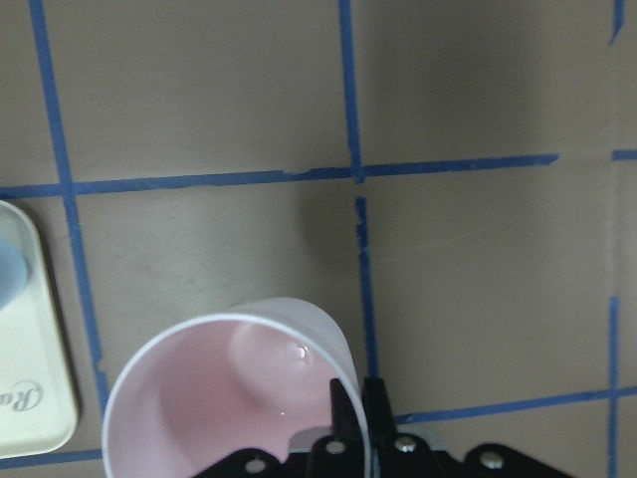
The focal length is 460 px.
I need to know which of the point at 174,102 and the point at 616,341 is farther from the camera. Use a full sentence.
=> Of the point at 174,102 and the point at 616,341, the one farther from the camera is the point at 616,341.
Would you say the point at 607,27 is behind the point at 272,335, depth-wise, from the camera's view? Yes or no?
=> Yes.
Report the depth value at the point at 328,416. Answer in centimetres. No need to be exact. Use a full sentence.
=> Measured from the camera, the point at 328,416 is 21 centimetres away.
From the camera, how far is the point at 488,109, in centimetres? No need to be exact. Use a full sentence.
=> The camera depth at the point at 488,109 is 40 centimetres.
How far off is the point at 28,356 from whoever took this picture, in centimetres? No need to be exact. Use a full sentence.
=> The point at 28,356 lies at roughly 39 centimetres from the camera.
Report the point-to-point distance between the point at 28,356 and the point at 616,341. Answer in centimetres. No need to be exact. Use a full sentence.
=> Measured point to point, the point at 28,356 and the point at 616,341 are 54 centimetres apart.
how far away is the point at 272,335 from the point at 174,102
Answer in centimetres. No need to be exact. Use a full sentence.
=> In the real scene, the point at 174,102 and the point at 272,335 are separated by 24 centimetres, point to point.
